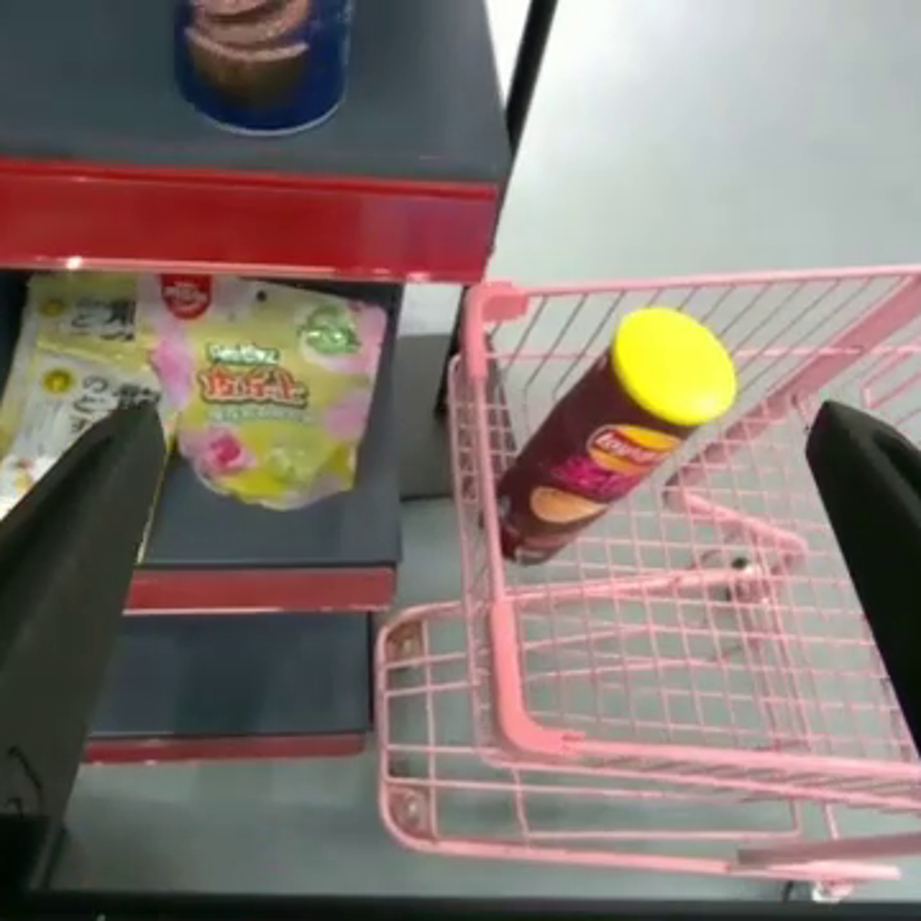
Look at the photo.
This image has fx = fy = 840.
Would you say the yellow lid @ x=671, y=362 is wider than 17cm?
no
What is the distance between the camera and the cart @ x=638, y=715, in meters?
Somewhere near 1.133m.
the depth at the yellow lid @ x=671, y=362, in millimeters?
431mm.
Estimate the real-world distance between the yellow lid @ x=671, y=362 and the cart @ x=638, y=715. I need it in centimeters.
Close to 82.3cm.
